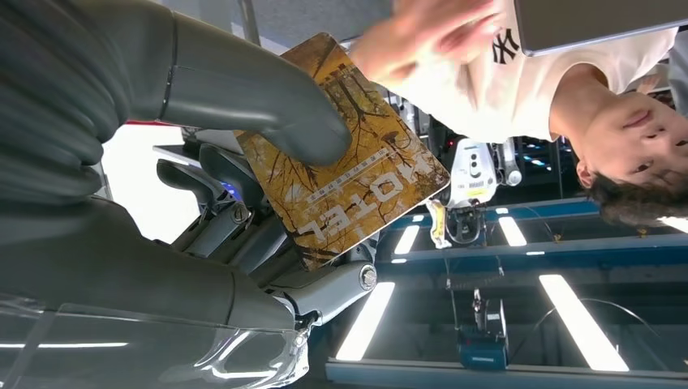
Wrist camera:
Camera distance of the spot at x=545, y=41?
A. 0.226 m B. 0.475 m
A
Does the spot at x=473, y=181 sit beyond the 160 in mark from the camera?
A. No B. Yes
A
